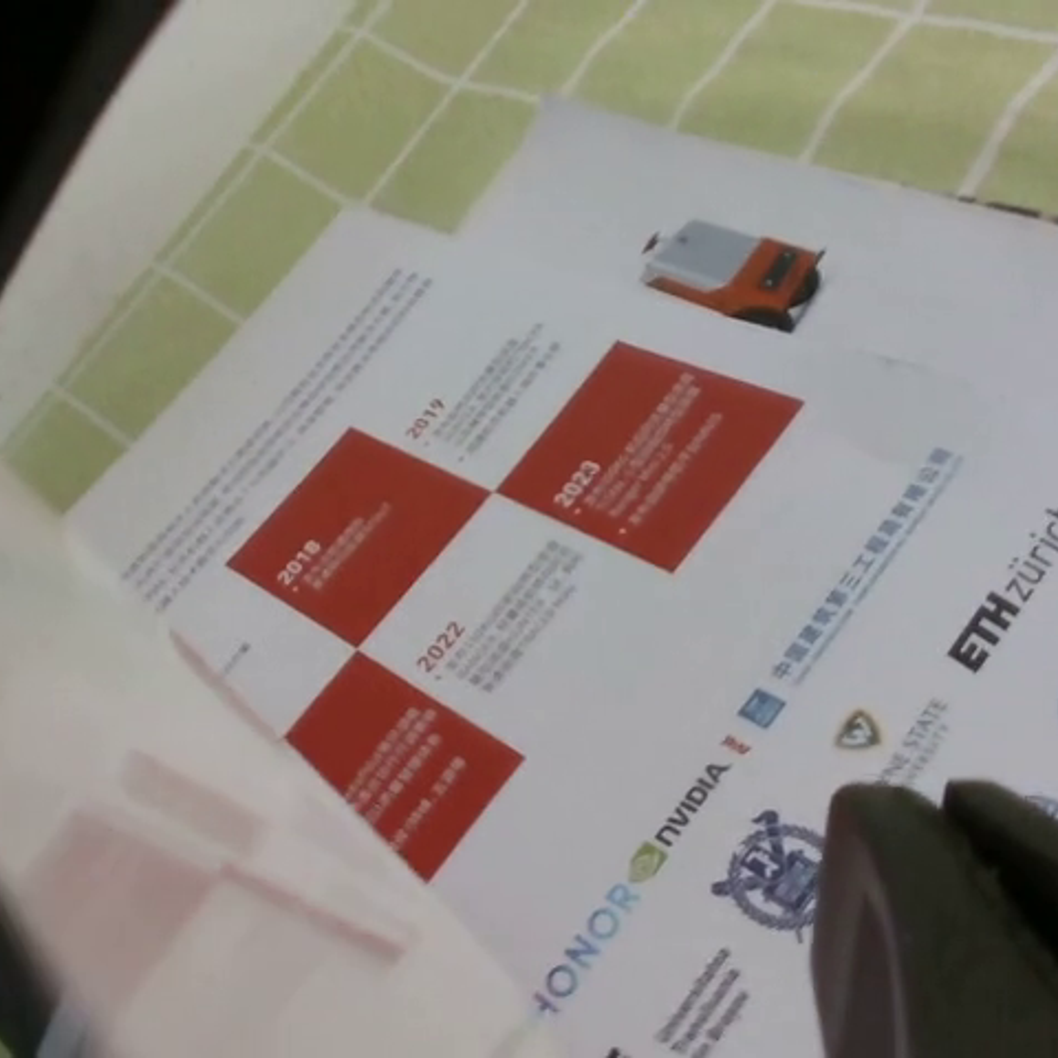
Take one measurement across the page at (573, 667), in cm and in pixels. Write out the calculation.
True span ≈ 13.9 cm
Edge pixels: (391, 840), (897, 362)
Apparent span = √((897 - 391)² + (840 - 362)²) = 696 px
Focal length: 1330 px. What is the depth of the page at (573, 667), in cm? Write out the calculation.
Depth = focal length · true span / apparent span = 1330 · 13.9 / 696 = 26.6 cm
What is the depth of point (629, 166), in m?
0.35
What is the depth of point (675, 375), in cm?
29.6
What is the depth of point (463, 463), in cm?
31.4
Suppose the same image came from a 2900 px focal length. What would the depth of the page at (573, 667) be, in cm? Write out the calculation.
Depth = focal length · true span / apparent span = 2900 · 13.9 / 696 = 57.9 cm
